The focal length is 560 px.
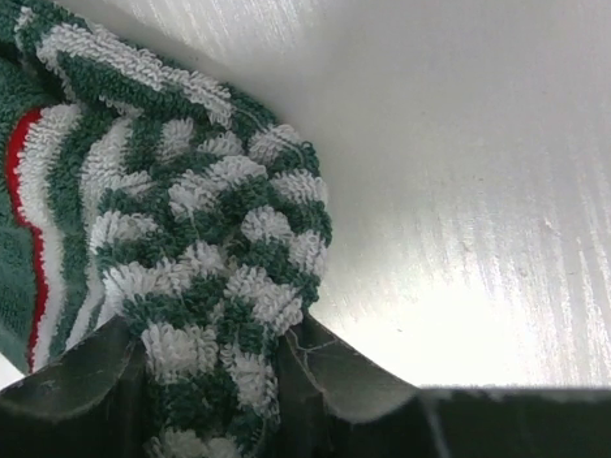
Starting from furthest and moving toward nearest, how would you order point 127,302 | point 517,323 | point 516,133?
point 517,323 → point 516,133 → point 127,302

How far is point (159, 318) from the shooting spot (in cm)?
9.5

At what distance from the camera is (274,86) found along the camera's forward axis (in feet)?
0.424

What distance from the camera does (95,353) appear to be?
86 millimetres

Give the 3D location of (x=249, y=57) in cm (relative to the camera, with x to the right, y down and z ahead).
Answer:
(-1.3, -3.9, 12.6)

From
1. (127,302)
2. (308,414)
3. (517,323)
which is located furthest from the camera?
(517,323)

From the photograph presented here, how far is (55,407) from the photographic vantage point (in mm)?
62

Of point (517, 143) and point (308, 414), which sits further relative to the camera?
point (517, 143)

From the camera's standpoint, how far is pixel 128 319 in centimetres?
9.9

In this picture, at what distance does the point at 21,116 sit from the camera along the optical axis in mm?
124

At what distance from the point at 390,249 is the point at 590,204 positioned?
46 mm

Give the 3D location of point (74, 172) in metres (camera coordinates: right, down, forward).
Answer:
(-0.053, -0.013, 0.124)

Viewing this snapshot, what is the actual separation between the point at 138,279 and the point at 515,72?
81 mm

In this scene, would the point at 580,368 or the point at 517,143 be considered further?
the point at 580,368

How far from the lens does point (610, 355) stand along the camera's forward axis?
0.510 ft

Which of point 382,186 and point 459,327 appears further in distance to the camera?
point 459,327

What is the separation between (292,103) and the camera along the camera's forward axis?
0.430 ft

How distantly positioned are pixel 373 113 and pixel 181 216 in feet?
0.163

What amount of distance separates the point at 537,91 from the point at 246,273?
2.58 inches

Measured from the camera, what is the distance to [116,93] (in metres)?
0.126

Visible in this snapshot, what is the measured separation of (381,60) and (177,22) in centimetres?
4.7

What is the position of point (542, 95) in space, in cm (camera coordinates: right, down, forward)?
(4.4, -2.6, 11.5)

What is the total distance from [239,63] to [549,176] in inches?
2.79
